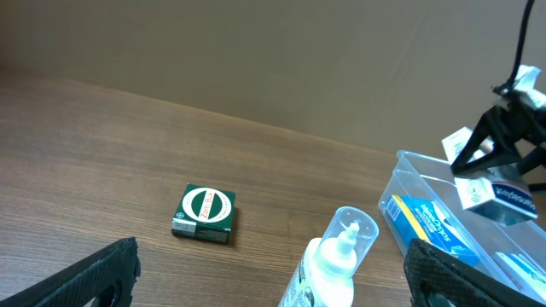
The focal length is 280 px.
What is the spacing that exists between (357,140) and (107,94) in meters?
0.544

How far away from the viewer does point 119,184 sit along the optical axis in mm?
347

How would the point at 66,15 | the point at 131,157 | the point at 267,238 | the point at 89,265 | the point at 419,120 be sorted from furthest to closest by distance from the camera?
the point at 419,120, the point at 66,15, the point at 131,157, the point at 267,238, the point at 89,265

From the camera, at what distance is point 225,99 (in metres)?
0.593

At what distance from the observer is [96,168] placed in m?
0.360

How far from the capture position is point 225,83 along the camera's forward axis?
0.574m

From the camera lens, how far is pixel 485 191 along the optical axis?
30.5cm

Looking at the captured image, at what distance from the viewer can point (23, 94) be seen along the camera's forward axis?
18.31 inches

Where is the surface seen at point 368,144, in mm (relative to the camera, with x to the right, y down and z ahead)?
(225, -23, 656)

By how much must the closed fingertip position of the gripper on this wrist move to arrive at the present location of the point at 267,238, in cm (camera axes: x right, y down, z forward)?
(-0.7, 6.8, 24.1)

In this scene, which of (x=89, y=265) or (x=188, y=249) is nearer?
(x=89, y=265)

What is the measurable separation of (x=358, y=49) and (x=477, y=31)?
0.228m

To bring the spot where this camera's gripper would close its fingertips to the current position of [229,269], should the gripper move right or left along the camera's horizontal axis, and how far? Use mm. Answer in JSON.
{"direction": "left", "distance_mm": 45}

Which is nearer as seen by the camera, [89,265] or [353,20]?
[89,265]

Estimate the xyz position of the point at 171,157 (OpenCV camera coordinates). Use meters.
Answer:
(-0.158, 0.004, 0.427)

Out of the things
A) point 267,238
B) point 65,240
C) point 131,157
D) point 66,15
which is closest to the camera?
point 65,240

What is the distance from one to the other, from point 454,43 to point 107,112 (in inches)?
26.33

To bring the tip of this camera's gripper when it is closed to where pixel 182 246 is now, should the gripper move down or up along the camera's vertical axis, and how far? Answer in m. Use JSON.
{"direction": "down", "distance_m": 0.064}

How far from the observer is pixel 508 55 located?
552 millimetres

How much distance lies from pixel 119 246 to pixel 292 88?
0.533 metres

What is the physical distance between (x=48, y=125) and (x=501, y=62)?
830mm

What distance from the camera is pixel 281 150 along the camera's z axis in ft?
1.760

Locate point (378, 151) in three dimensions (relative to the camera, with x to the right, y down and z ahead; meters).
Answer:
(0.250, -0.007, 0.664)

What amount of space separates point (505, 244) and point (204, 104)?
0.561 metres

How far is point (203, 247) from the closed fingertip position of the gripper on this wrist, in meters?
0.228

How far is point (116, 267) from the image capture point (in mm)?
82

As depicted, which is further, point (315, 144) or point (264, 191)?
point (315, 144)
